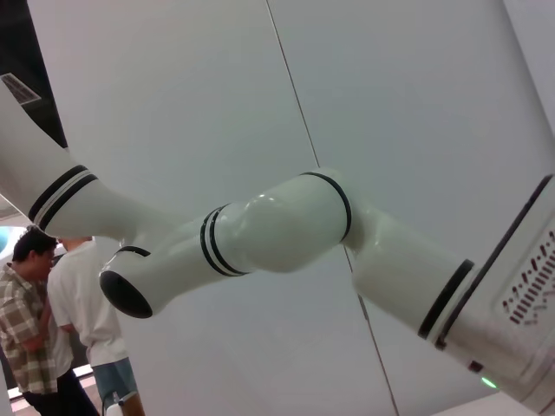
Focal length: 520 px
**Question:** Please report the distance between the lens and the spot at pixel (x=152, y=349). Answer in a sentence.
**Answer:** The z-distance from the camera to the spot at pixel (x=152, y=349) is 85.7 cm.

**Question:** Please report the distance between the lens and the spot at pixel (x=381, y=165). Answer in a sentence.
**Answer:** The z-distance from the camera to the spot at pixel (x=381, y=165) is 89.7 cm.

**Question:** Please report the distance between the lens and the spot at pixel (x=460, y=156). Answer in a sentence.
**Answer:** The z-distance from the camera to the spot at pixel (x=460, y=156) is 89.8 cm.

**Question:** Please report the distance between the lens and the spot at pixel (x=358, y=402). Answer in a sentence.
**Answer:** The z-distance from the camera to the spot at pixel (x=358, y=402) is 84.1 cm.

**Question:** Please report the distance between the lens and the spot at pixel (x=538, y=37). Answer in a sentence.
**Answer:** The z-distance from the camera to the spot at pixel (x=538, y=37) is 86.2 cm.

